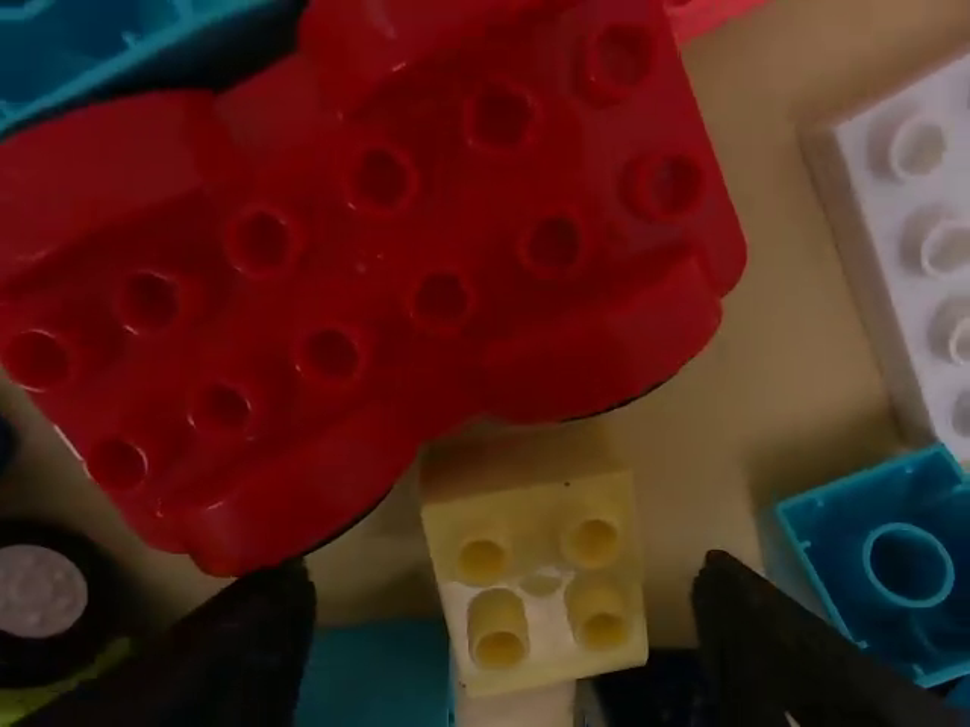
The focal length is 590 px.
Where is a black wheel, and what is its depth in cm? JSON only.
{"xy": [47, 595], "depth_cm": 9.5}
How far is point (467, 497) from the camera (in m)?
0.09
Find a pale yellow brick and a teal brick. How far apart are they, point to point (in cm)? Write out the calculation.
Pale yellow brick: at (540, 570), depth: about 9.2 cm
Teal brick: at (893, 559), depth: about 10.4 cm
Offset in the image plane: about 6.4 cm
Depth offset = 10.4 - 9.2 = 1.2 cm
Total distance = sqrt(offset in the image plane^2 + depth offset^2) = sqrt(6.4^2 + 1.2^2) = 6.5 cm
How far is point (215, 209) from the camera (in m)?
0.07
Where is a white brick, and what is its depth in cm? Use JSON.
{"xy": [910, 229], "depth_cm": 9.4}
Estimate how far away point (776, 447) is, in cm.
11.2
